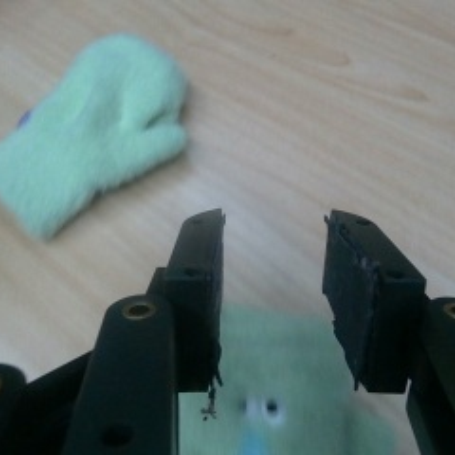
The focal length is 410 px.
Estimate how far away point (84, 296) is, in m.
0.18
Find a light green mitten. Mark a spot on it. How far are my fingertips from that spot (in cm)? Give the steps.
Where the fingertips would meet: at (267, 251), depth: about 11.2 cm
Light green mitten: at (103, 131), depth: about 20.1 cm
Forward = object depth - fingertip depth = 20.1 - 11.2 = 8.9 cm
Right of the fingertips: about -7.3 cm
Down from the fingertips: about -5.3 cm
Total distance = sqrt(forward^2 + right^2 + down^2) = sqrt(8.9^2 + (-7.3)^2 + (-5.3)^2) = 12.7 cm
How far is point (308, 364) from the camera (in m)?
0.14
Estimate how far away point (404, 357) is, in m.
0.07
